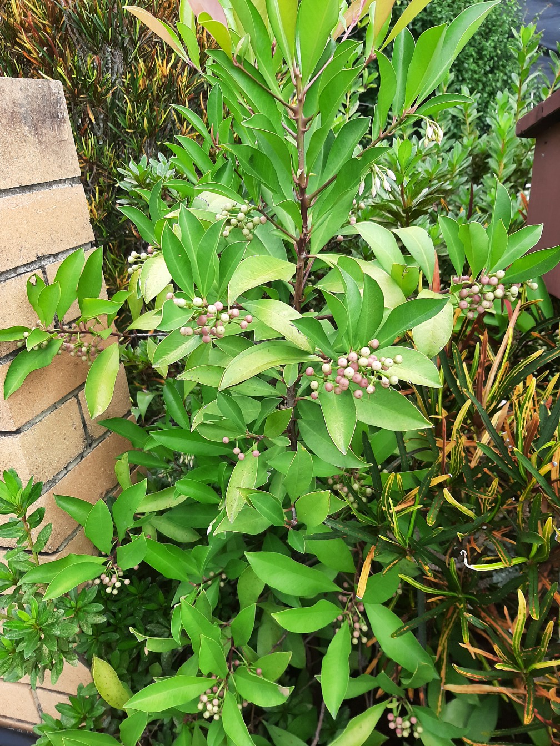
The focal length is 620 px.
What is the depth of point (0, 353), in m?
0.521
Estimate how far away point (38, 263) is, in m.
0.558
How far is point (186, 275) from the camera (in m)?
0.434
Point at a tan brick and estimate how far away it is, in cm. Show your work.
Location: (82, 488)
Opposite edges: (45, 550), (119, 435)
Size in pixels = √((119 - 45)² + (550 - 435)²) = 137 px
True size ≈ 14.0 cm
Depth = focal length × true size / size in pixels = 620 × 14.0 / 137 = 63.4 cm
